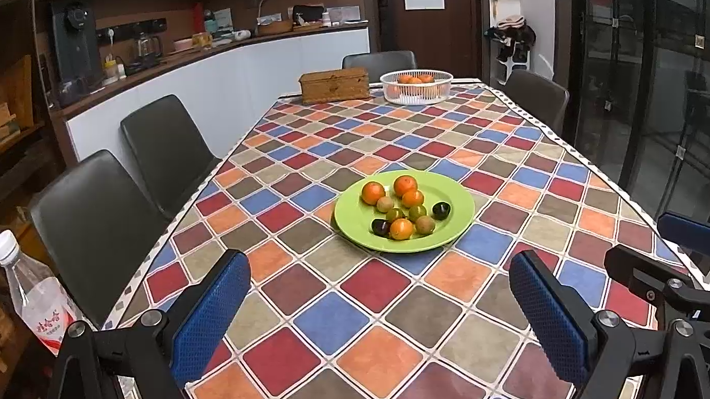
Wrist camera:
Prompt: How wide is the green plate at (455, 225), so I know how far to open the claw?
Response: 21.7 centimeters

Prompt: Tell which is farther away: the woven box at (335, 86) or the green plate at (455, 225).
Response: The woven box

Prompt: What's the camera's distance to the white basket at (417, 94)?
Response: 100.0 centimeters

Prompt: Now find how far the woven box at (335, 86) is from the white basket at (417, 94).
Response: 29.7 centimeters

